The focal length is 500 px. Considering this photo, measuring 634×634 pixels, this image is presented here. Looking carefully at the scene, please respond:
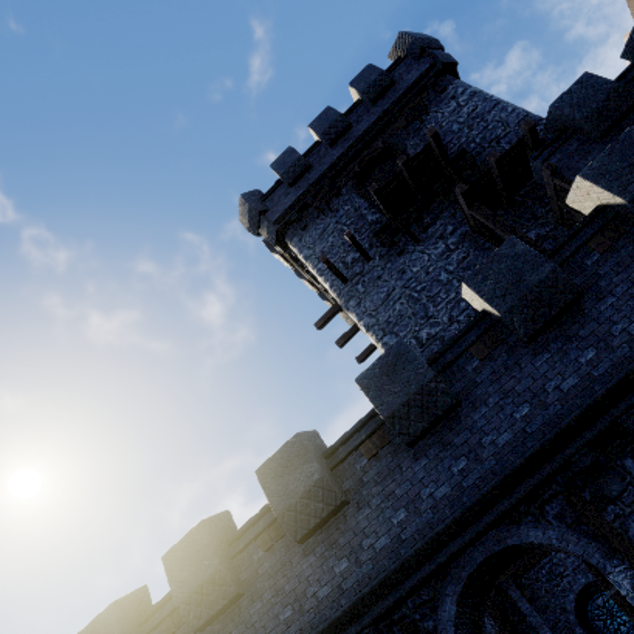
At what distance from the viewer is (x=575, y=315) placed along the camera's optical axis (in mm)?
9095

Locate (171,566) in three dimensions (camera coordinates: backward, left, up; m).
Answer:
(-10.70, 3.21, -5.54)

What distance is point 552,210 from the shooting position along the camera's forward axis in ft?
50.1

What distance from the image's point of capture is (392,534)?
29.5 feet

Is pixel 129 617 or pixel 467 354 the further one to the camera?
pixel 129 617

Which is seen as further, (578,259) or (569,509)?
(578,259)

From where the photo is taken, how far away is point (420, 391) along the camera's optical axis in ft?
31.2

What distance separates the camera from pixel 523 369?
9.14 meters

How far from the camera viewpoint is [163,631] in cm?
1066

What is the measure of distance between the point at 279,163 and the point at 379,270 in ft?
26.8

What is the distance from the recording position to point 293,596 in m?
9.45

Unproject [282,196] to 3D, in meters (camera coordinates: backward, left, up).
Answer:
(-23.16, 1.50, 5.44)

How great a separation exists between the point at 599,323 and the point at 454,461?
11.8ft

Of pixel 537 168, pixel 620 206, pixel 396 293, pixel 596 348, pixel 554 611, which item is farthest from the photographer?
pixel 554 611

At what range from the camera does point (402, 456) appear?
9.61 m

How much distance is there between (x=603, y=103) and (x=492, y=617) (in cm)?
1999

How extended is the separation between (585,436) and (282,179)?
1806 centimetres

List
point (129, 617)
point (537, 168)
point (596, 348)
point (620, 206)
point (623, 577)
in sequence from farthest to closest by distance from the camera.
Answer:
point (537, 168)
point (129, 617)
point (620, 206)
point (596, 348)
point (623, 577)

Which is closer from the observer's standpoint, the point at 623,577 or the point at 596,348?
the point at 623,577

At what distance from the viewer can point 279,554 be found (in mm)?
10031

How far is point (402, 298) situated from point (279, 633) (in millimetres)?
11434

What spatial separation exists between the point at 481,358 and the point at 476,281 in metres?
1.56

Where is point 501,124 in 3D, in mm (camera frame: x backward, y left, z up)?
(-18836, -6903, 7088)
